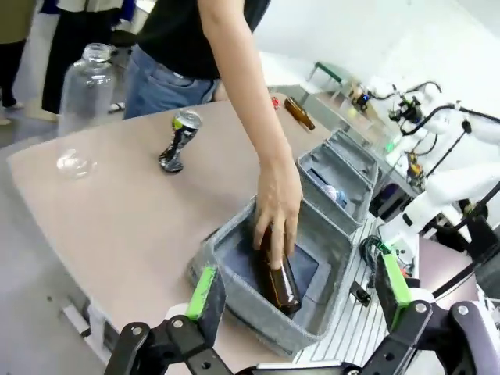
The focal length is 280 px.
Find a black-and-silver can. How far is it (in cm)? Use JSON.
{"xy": [186, 123], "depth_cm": 49.6}
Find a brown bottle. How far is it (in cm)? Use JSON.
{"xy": [280, 285], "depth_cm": 45.8}
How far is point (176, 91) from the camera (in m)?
0.81
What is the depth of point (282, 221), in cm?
46.2
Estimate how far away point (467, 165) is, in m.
2.82
